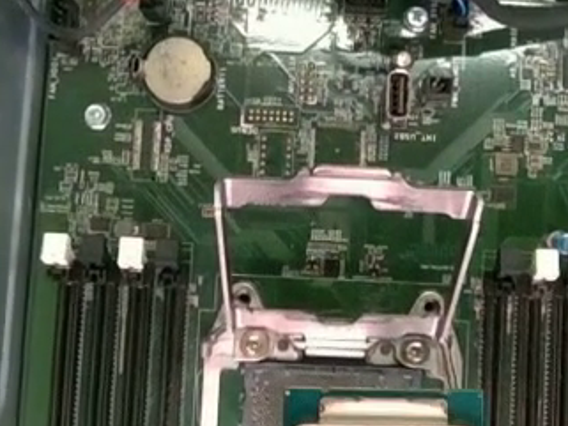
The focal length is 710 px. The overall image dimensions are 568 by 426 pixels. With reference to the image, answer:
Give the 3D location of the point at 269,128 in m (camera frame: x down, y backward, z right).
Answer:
(-0.026, -0.213, -0.004)

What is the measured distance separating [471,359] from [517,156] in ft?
0.206

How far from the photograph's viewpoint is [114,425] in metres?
0.208

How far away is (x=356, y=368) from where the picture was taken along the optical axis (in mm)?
204

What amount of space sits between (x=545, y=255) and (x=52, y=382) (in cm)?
14.5

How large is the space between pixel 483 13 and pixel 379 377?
108 mm

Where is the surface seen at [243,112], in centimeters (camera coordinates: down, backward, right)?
(-3.1, -21.4, -1.2)

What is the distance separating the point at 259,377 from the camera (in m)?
0.206

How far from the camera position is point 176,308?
8.22 inches

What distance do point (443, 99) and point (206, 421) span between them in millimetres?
119

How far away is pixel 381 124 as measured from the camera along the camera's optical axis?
212 millimetres

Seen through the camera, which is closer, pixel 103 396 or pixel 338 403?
pixel 338 403

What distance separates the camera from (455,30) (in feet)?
0.696

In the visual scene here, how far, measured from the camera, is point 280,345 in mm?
204

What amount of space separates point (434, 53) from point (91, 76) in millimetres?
104

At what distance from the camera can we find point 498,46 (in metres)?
0.212

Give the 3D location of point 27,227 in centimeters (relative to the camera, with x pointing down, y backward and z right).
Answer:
(0.4, -21.1, -7.4)

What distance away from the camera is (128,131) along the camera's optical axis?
0.215 meters

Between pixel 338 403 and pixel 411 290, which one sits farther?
pixel 411 290

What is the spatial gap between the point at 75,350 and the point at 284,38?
0.365ft
